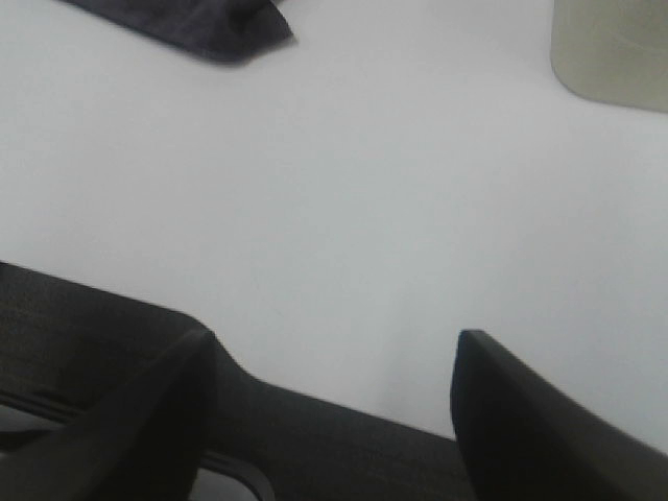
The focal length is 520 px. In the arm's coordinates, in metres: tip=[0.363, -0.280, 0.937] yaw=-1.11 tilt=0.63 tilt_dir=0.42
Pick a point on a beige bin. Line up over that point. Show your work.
Beige bin: pixel (609, 42)
Where the gripper would land: (318, 370)
Offset right in the image ≈ 0.157 m
Offset up in the image ≈ 0.175 m
Image right, in the arm's axes = (cos(yaw), sin(yaw)) = (cos(-1.11), sin(-1.11)) = (0.445, -0.896)
Image up, in the arm's axes = (-sin(yaw), cos(yaw)) = (0.896, 0.445)
Move = offset right * image right + offset up * image up = 0.157 * (0.445, -0.896) + 0.175 * (0.896, 0.445) = (0.227, -0.063) m
New position = tip + move = (0.363, -0.280) + (0.227, -0.063) = (0.590, -0.343) m
Length of the move = sqrt(0.227^2 + (-0.063)^2) = 0.236 m
Lined up already (within 0.02 m)? 0.236 >= 0.02, so no
